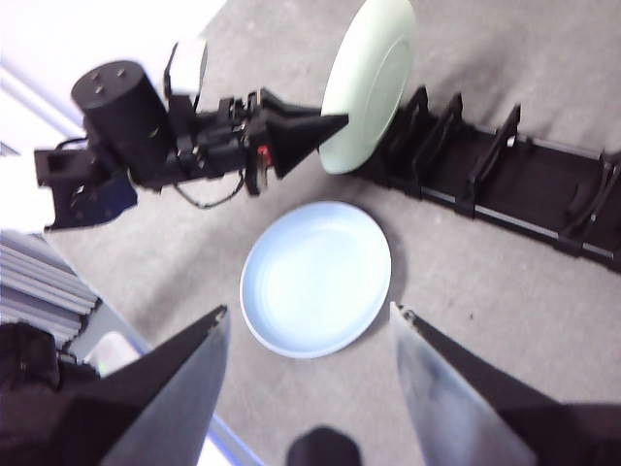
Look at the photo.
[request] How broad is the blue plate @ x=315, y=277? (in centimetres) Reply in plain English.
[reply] The real width of the blue plate @ x=315, y=277 is roughly 19.8 cm.
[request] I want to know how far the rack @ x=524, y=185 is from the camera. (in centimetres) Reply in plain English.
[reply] Seen from the camera, the rack @ x=524, y=185 lies at a depth of 49.4 cm.
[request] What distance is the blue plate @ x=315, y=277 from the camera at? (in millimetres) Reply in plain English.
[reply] The blue plate @ x=315, y=277 has a depth from the camera of 553 mm.
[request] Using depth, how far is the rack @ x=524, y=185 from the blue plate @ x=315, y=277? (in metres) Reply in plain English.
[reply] Taking depth into account, the rack @ x=524, y=185 and the blue plate @ x=315, y=277 are 0.266 m apart.
